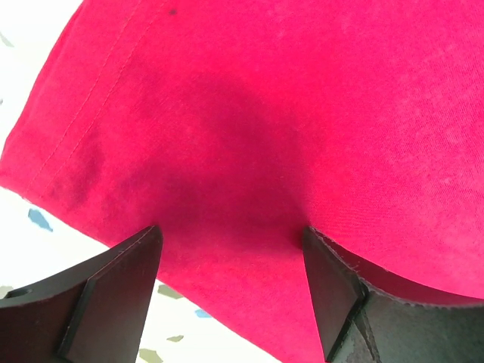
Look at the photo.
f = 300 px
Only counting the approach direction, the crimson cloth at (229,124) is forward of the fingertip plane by 2.2 centimeters.
